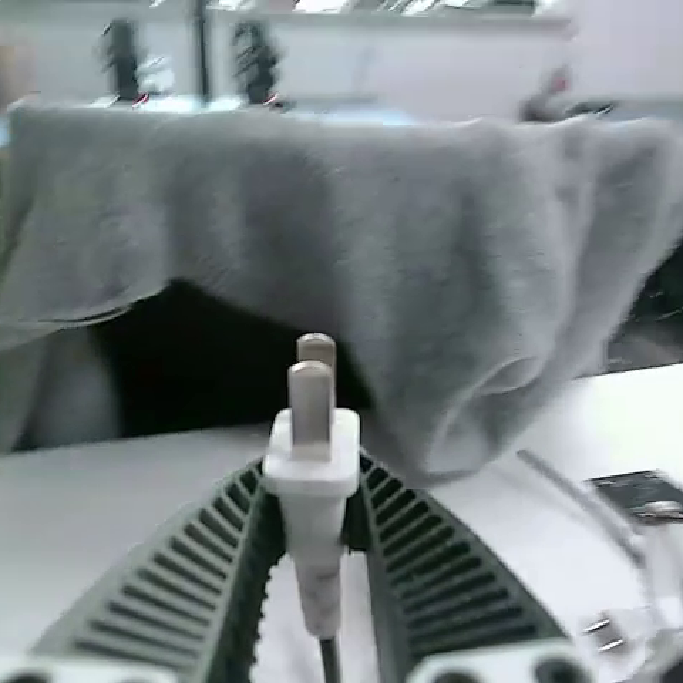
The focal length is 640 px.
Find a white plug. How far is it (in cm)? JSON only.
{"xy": [310, 468], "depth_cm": 11.4}
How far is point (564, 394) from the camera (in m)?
0.508
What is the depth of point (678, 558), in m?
0.383
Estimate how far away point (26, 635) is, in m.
0.338
